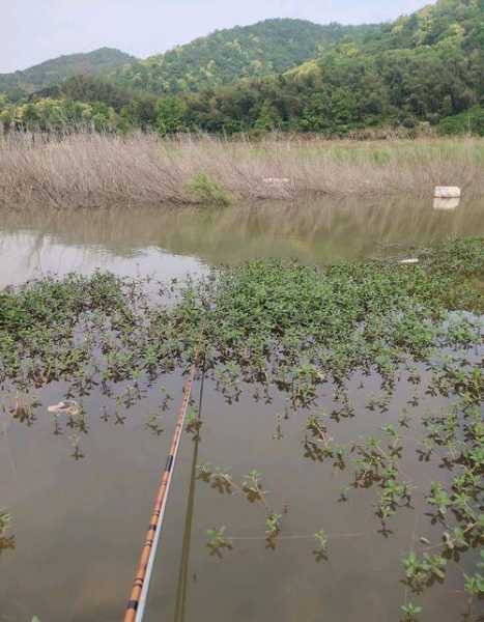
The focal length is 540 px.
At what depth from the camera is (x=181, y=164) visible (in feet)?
40.9

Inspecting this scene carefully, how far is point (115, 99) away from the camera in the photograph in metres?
35.2

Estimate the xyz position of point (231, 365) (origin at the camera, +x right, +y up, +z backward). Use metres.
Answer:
(-0.07, -0.38, -3.77)

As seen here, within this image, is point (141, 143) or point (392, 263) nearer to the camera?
point (392, 263)

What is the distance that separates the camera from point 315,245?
29.0 ft

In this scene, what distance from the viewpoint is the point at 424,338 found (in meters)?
4.23

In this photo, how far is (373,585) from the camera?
217cm

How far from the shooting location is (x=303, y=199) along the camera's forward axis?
46.8ft

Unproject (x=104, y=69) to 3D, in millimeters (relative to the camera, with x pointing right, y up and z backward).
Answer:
(-15641, 27343, -61438)

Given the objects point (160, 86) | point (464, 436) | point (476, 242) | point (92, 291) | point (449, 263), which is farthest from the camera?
point (160, 86)

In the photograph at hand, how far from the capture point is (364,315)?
16.0 feet

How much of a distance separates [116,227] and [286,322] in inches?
241

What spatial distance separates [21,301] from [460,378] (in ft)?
12.0

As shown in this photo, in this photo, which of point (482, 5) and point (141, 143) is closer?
point (141, 143)

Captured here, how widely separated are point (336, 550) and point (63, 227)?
8.41m

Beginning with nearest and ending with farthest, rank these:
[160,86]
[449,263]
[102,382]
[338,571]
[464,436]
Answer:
1. [338,571]
2. [464,436]
3. [102,382]
4. [449,263]
5. [160,86]

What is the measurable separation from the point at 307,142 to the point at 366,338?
49.3ft

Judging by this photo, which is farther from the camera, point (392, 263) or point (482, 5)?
point (482, 5)

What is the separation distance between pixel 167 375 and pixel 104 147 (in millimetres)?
9176

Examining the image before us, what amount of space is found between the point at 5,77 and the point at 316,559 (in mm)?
72102

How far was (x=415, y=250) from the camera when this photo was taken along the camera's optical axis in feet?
26.7

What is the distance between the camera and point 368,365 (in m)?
3.99

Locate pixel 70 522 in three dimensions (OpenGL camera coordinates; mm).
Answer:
(-772, -957, -2445)
